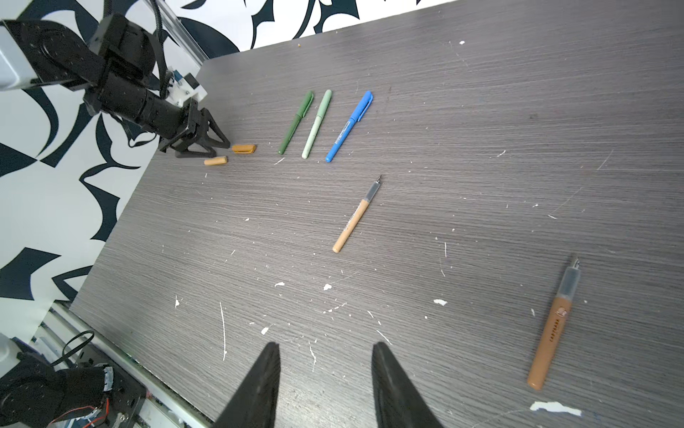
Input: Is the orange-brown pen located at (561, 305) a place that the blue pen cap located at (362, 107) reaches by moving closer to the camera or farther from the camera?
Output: Closer
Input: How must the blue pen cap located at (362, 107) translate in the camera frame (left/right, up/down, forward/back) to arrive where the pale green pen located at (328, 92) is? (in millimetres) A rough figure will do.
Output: Left 56 mm / up 45 mm / forward 43 mm
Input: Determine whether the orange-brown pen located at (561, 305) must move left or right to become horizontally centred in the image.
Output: Left
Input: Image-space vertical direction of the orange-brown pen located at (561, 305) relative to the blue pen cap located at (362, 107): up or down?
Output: Down
